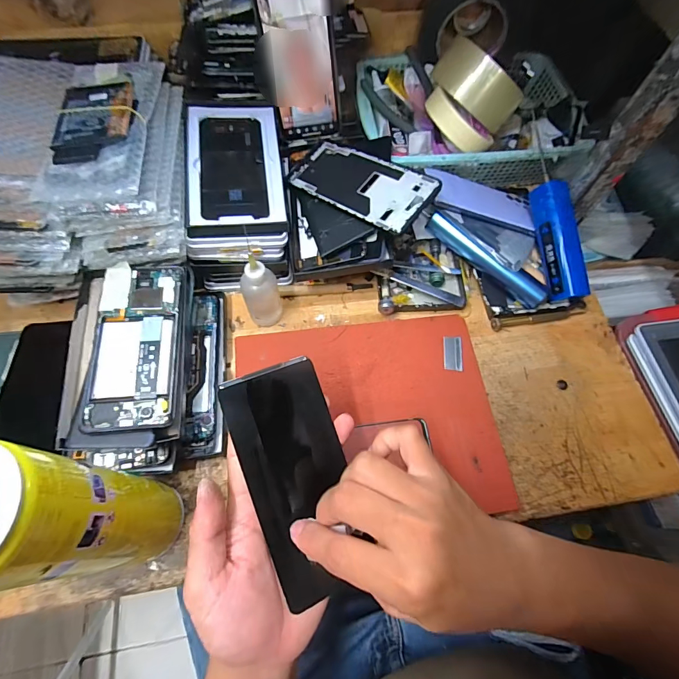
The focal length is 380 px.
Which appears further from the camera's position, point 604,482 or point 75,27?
point 75,27

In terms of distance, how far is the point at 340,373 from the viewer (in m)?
0.393

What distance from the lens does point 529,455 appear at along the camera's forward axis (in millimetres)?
365

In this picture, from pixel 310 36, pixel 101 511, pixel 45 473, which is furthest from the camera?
pixel 310 36

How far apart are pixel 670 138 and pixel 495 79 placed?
0.473 m

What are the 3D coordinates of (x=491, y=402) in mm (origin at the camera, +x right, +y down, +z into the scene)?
(157, 65, 388)

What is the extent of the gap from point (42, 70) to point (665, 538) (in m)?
0.847

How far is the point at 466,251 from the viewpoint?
0.426 meters

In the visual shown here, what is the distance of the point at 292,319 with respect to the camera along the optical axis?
1.382 ft

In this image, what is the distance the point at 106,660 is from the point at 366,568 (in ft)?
3.222

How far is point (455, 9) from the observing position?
438mm

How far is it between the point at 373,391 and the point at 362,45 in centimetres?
43.0

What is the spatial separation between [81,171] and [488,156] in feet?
1.347

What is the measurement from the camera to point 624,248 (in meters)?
0.557

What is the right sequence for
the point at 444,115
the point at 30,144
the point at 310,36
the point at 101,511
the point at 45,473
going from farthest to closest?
1. the point at 444,115
2. the point at 310,36
3. the point at 30,144
4. the point at 101,511
5. the point at 45,473

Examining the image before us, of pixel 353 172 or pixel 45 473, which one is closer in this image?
pixel 45 473

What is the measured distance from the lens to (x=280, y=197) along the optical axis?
38.4 centimetres

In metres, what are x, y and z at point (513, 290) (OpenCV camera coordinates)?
(0.194, -0.055, 0.421)

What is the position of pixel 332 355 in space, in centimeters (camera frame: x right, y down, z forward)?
(-0.8, 1.7, 40.0)

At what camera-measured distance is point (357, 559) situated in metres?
0.213

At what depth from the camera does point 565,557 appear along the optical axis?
0.248 meters

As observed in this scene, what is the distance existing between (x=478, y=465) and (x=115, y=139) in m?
0.432

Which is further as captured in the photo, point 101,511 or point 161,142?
point 161,142
